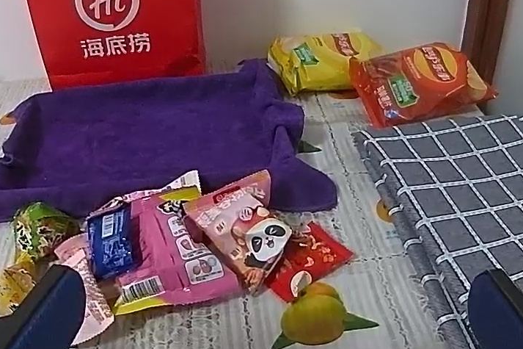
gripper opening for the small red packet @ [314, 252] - 4.0 cm
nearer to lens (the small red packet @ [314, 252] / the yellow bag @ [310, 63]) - the small red packet
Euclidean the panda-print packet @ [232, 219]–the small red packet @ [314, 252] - 7.6 cm
